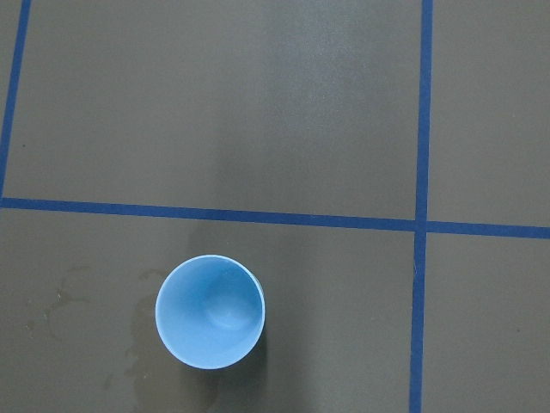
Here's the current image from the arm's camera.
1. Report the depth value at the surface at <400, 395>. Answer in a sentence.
I'd say 33.7 cm.
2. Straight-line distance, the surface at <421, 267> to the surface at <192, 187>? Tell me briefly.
Estimated: 21.8 cm.
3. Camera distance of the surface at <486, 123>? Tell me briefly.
Roughly 35.3 cm from the viewpoint.
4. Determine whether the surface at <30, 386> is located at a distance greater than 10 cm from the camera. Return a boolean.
True
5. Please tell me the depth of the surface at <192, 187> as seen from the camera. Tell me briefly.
About 36.9 cm.
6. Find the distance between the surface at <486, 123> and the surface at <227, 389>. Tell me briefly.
roughly 32.9 cm
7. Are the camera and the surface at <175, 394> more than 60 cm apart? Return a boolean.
False
